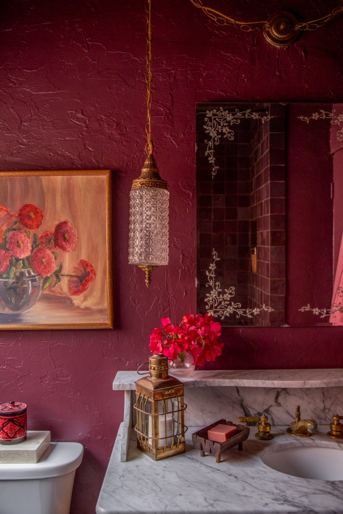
Prompt: The brass candle lantern at (159,411) width in feet? Leave out the unit.
Response: 0.4

Prompt: How much jaw opening does the lit candle in lantern at (162,430) require in feet? Leave out the unit.
Response: 0.2

Prompt: What's the physical length of the wooden soap dish in feet? Leave out the unit.
Response: 0.5

